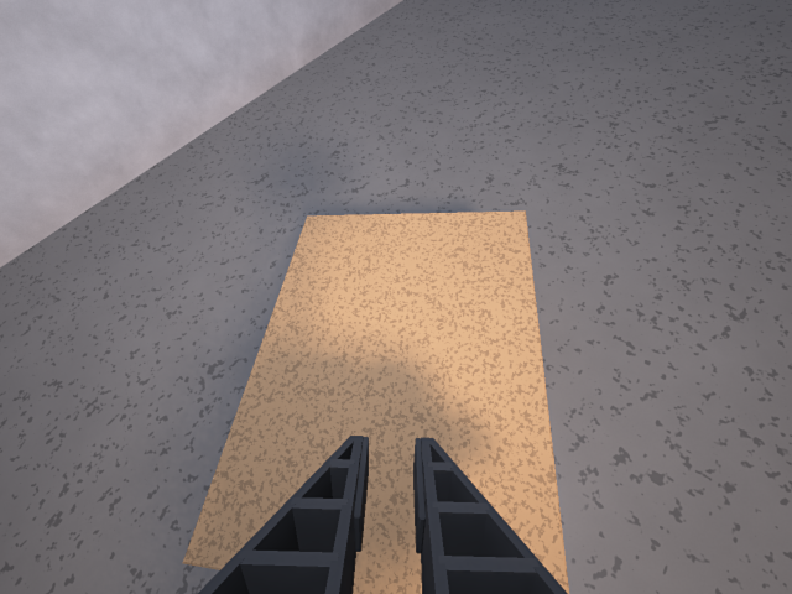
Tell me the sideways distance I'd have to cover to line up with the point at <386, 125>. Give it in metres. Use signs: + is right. -0.015
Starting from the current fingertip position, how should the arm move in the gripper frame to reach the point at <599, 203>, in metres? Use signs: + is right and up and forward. (0.179, 0.038, 0.232)
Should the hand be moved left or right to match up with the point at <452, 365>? right
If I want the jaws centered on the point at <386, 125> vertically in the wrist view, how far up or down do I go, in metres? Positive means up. 0.099
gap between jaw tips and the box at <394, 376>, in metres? 0.057
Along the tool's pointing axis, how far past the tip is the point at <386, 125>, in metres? 0.392
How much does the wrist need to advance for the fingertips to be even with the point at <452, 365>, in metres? 0.058
